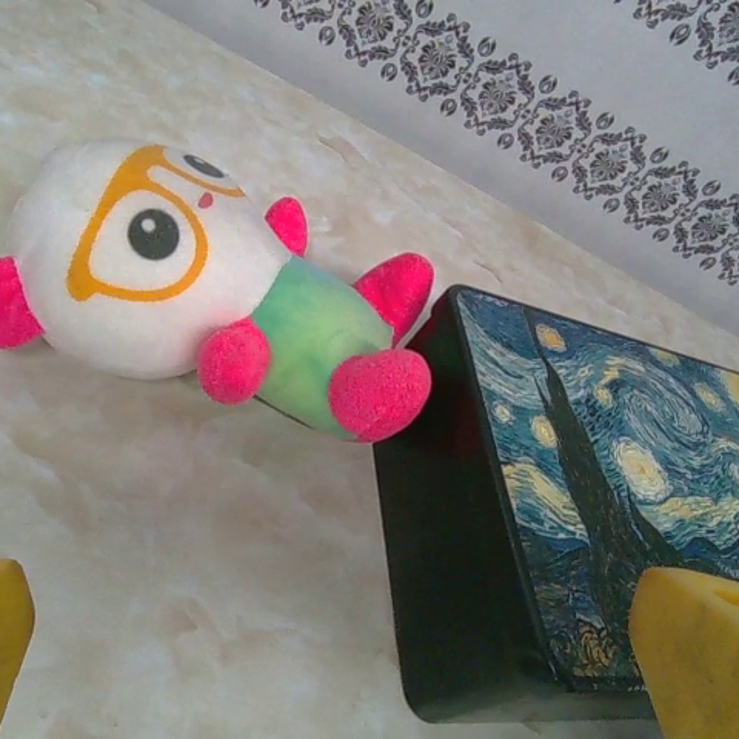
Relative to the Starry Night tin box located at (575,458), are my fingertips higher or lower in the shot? The fingertips are lower in the shot.
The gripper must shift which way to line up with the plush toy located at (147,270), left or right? Left, as far as I can tell.
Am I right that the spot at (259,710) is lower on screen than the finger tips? Yes.
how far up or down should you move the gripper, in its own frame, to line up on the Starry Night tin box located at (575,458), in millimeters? Shift 71 millimeters down.
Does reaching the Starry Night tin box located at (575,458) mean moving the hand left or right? Should be right.
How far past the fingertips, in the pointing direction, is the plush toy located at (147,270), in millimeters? About 158 millimeters along the axis.
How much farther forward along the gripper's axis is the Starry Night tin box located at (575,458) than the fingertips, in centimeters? Approx. 14.5 centimeters.
